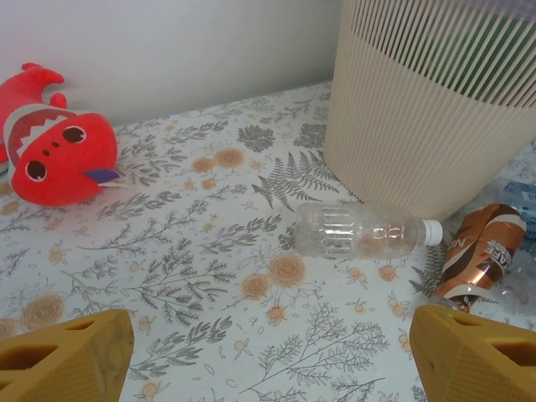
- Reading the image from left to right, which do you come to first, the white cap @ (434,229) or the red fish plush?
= the red fish plush
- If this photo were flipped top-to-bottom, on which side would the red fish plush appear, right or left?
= left
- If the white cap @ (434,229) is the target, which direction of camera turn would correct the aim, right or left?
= right
